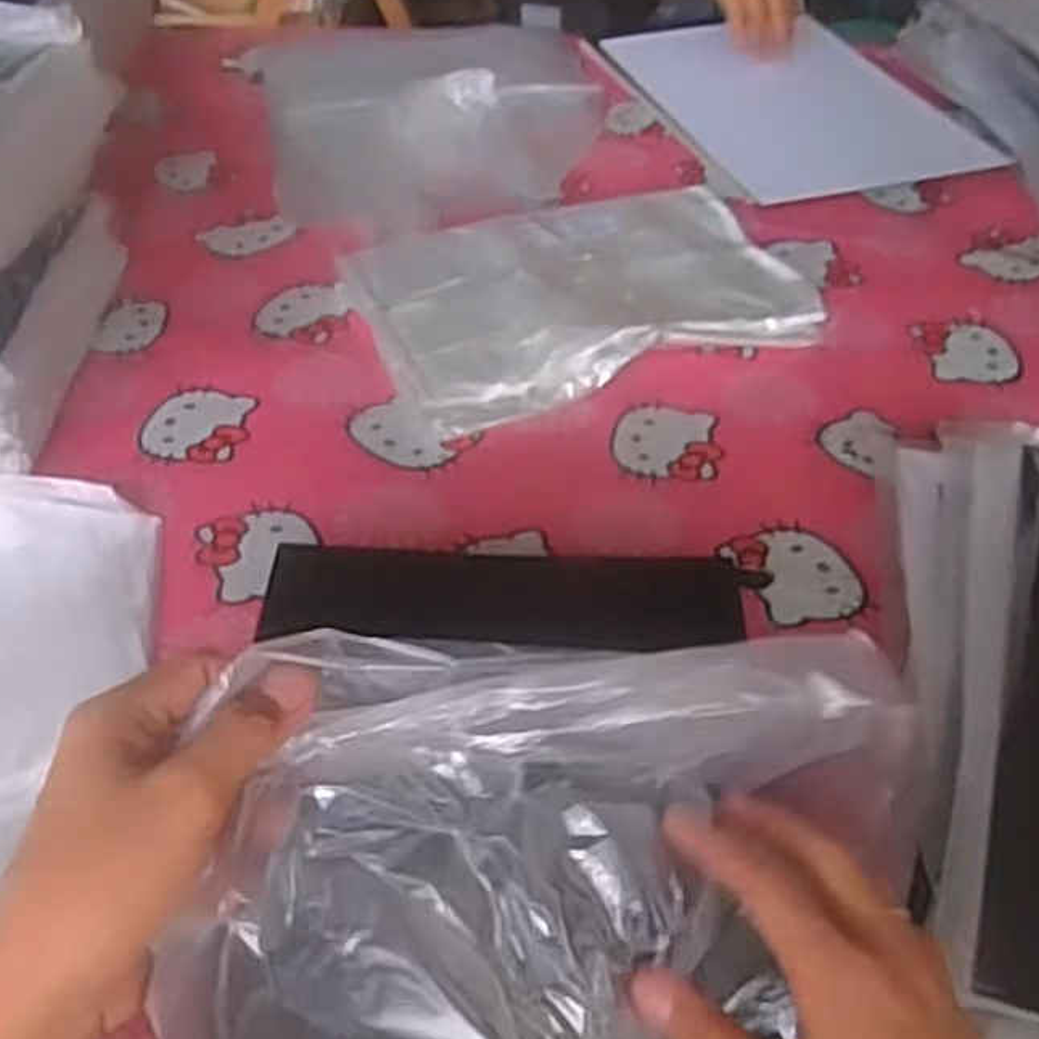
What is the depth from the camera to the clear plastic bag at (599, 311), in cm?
88.6
